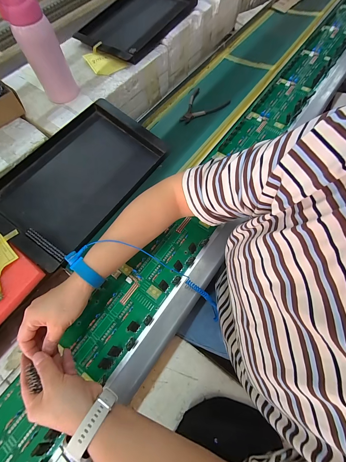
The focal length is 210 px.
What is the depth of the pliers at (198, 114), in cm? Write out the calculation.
Opposite edges: (193, 91), (228, 104)
True size across the view ≈ 10.7 cm
Apparent size = √((228 - 193)² + (104 - 91)²) = 37 px
Depth = focal length × true size / apparent size = 210 × 10.7 / 37 = 60.7 cm
